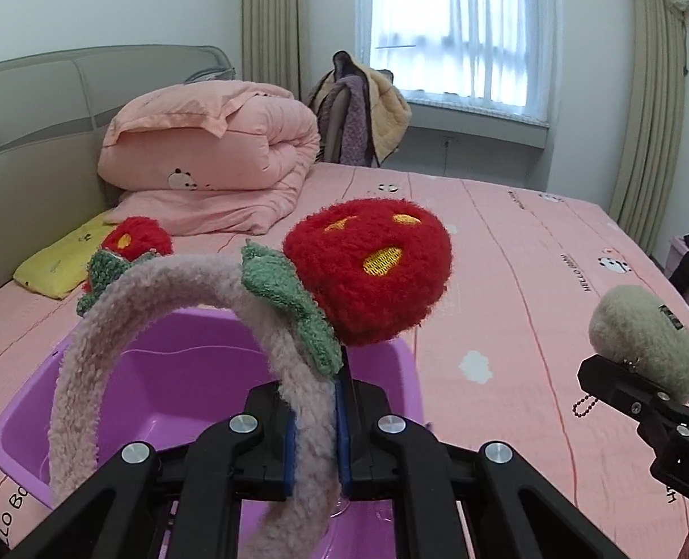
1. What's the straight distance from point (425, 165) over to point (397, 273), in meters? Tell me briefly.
In the real scene, point (425, 165) and point (397, 273) are separated by 2.974 meters, point to point.
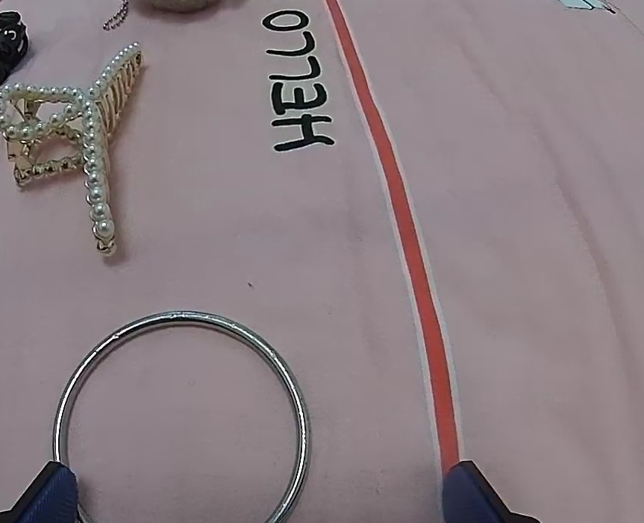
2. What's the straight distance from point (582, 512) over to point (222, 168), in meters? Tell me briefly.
In the real scene, point (582, 512) and point (222, 168) are separated by 0.164 meters, point to point.
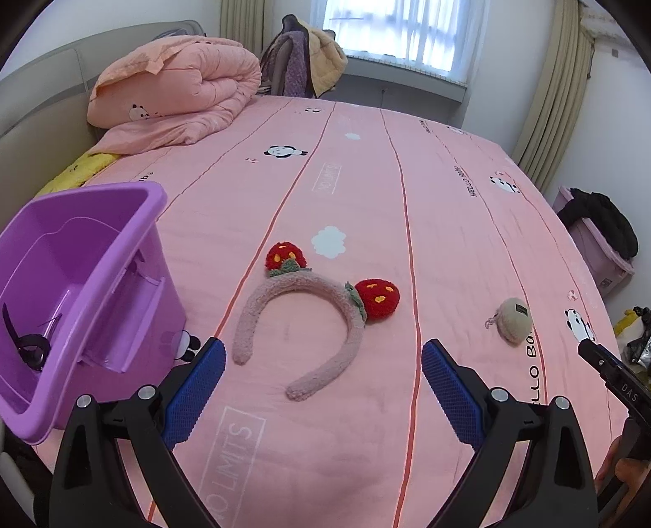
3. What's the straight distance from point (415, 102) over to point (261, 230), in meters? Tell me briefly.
In the real scene, point (415, 102) and point (261, 230) are separated by 2.653 meters, point to point.
